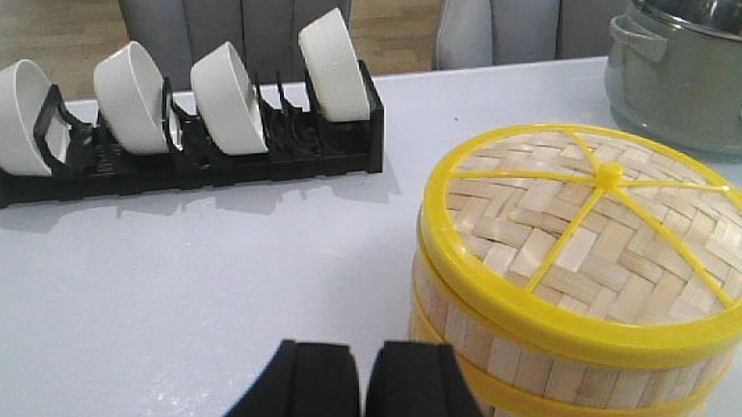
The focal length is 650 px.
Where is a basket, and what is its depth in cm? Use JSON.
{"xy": [596, 273], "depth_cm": 37.2}
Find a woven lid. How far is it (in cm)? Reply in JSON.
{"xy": [602, 247], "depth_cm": 38.3}
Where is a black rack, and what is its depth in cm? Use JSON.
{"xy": [308, 147], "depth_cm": 71.1}
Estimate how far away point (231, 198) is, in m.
0.673
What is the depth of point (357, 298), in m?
0.561
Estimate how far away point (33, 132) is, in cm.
62.5
